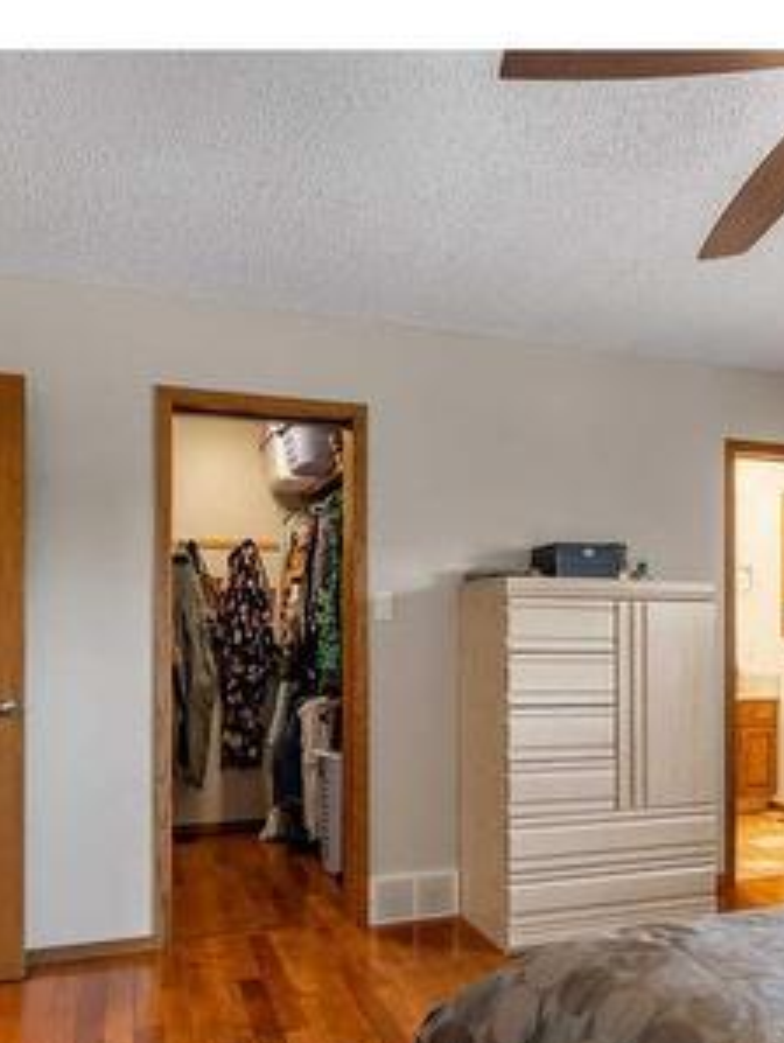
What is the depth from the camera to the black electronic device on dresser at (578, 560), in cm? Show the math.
Opposite edges: (529, 560), (627, 560)
Real span across the line of sight ≈ 37.2 cm
Apparent span = 627 - 529 = 98 px
Focal length ≈ 820 px
Distance from the camera = focal length · real span / apparent span = 820 · 37.2 / 98 = 311.3 cm
